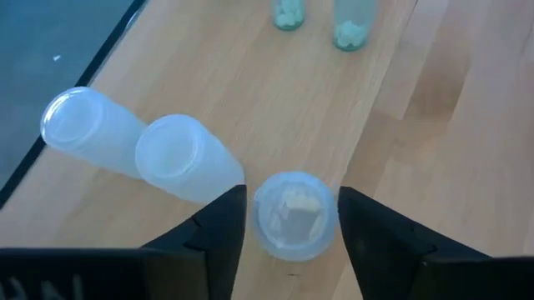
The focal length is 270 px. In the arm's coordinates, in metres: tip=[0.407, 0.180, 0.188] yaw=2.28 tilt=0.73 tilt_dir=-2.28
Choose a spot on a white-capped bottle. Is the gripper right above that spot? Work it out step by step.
White-capped bottle: at (291, 213)
Where the gripper would land: (294, 199)
Offset right in the picture ≈ 0.000 m
Offset up in the picture ≈ -0.008 m
Picture right, in the arm's axes = (cos(yaw), sin(yaw)) = (cos(2.28), sin(2.28)) = (-0.651, 0.759)
Picture up, in the arm's axes = (-sin(yaw), cos(yaw)) = (-0.759, -0.651)
Move = offset right × picture right + offset up × picture up = 0.000 × (-0.651, 0.759) + (-0.008) × (-0.759, -0.651) = (0.006, 0.005) m
New position = tip + move = (0.407, 0.180) + (0.006, 0.005) = (0.413, 0.185) m
Distance to move = √(0.006² + 0.005²) = 0.008 m
Lined up (within 0.02 m)? 0.008 < 0.02, so yes
